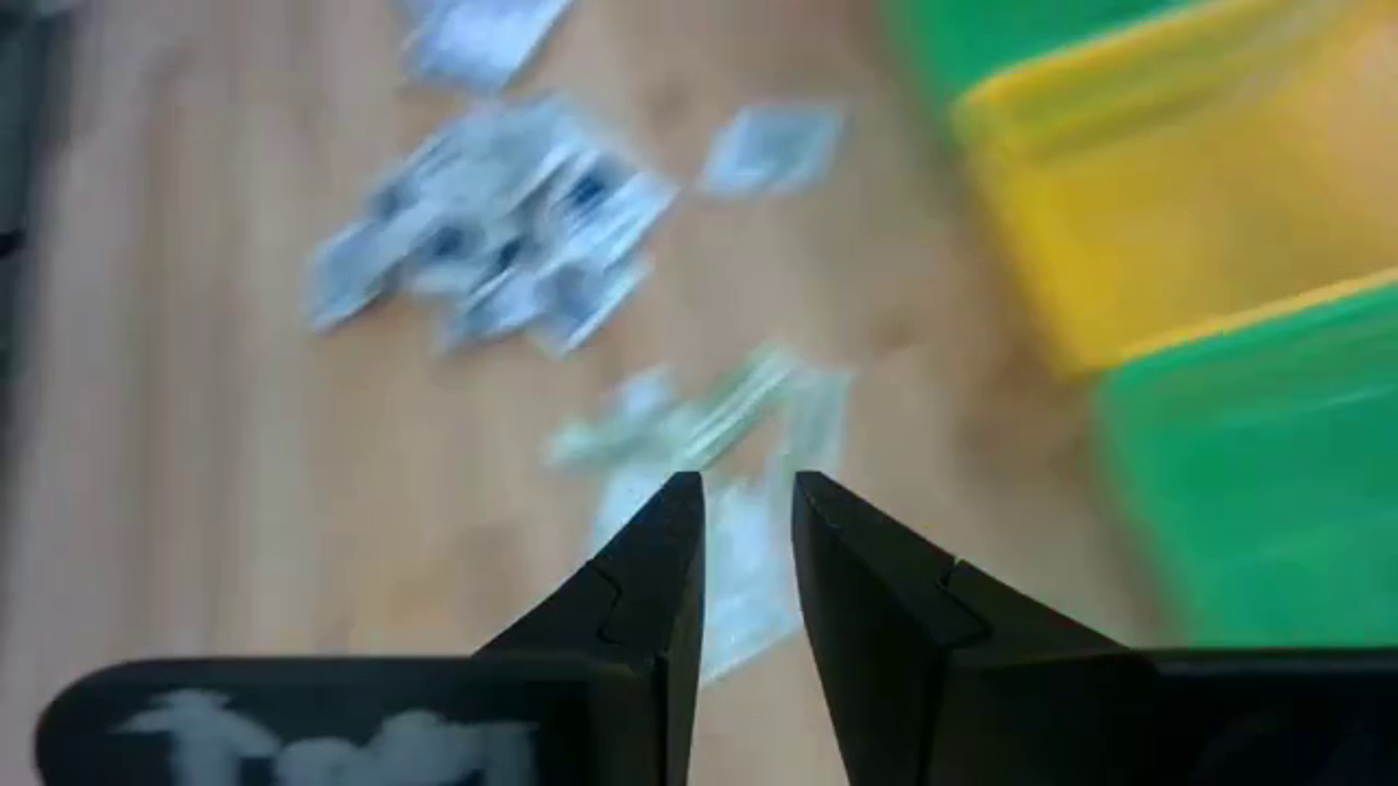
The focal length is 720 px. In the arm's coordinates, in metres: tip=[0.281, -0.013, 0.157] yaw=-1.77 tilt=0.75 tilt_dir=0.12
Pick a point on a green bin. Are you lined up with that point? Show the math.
Green bin: at (1250, 415)
Where the gripper would land, going straight down: (854, 587)
Offset right in the picture: about 0.141 m
Offset up in the picture: about 0.055 m
Picture right, in the arm's axes = (cos(yaw), sin(yaw)) = (cos(-1.77), sin(-1.77)) = (-0.198, -0.980)
Picture up, in the arm's axes = (-sin(yaw), cos(yaw)) = (0.980, -0.198)
Move = offset right * picture right + offset up * picture up = 0.141 * (-0.198, -0.980) + 0.055 * (0.980, -0.198) = (0.026, -0.149) m
New position = tip + move = (0.281, -0.013) + (0.026, -0.149) = (0.307, -0.162) m
Distance to move = sqrt(0.026^2 + (-0.149)^2) = 0.151 m
Lined up (within 0.02 m)? 0.151 >= 0.02, so no
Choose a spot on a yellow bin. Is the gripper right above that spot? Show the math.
Yellow bin: at (1182, 145)
Where the gripper would land, going straight down: (854, 587)
Offset right in the picture: about 0.143 m
Offset up in the picture: about 0.170 m
Picture right, in the arm's axes = (cos(yaw), sin(yaw)) = (cos(-1.77), sin(-1.77)) = (-0.198, -0.980)
Picture up, in the arm's axes = (-sin(yaw), cos(yaw)) = (0.980, -0.198)
Move = offset right * picture right + offset up * picture up = 0.143 * (-0.198, -0.980) + 0.170 * (0.980, -0.198) = (0.138, -0.174) m
New position = tip + move = (0.281, -0.013) + (0.138, -0.174) = (0.419, -0.187) m
Distance to move = sqrt(0.138^2 + (-0.174)^2) = 0.222 m
Lined up (within 0.02 m)? 0.222 >= 0.02, so no
